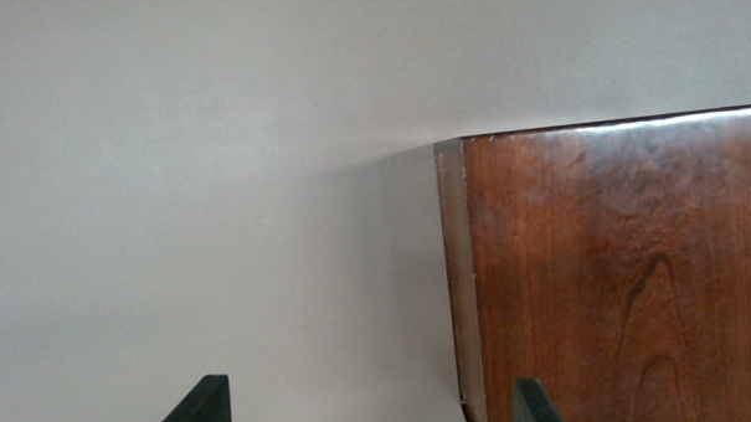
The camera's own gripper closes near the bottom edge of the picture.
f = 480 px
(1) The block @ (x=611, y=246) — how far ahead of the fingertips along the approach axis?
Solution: 23.5 centimetres more.
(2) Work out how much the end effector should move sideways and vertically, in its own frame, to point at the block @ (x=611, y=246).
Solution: It's 18.4 centimetres to the right and 2.1 centimetres up in the gripper's frame.
